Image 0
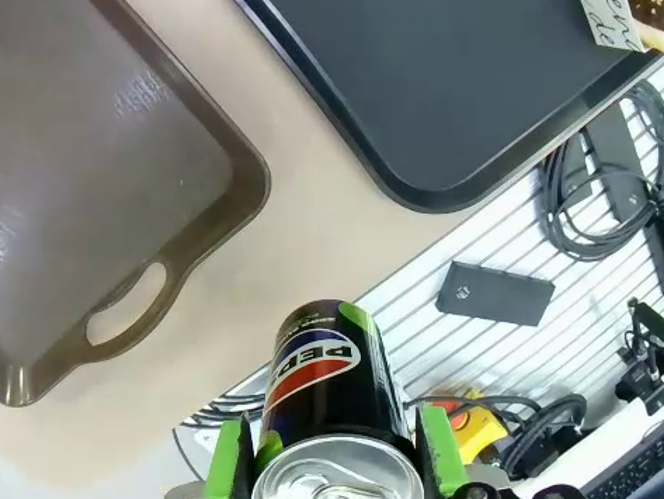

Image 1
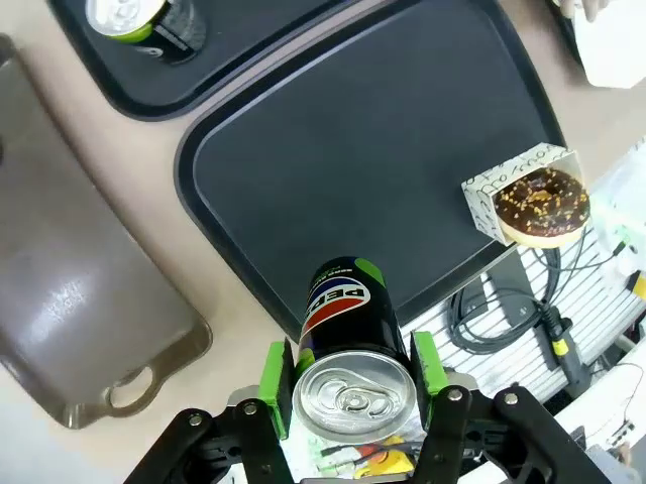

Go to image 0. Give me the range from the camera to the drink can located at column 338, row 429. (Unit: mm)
126mm
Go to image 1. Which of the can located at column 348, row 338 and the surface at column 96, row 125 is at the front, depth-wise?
the can located at column 348, row 338
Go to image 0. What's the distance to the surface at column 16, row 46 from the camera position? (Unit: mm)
257mm
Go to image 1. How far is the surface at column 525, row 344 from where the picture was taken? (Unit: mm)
613mm
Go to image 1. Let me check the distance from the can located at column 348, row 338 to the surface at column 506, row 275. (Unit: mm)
487mm
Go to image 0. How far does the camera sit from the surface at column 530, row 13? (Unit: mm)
319mm
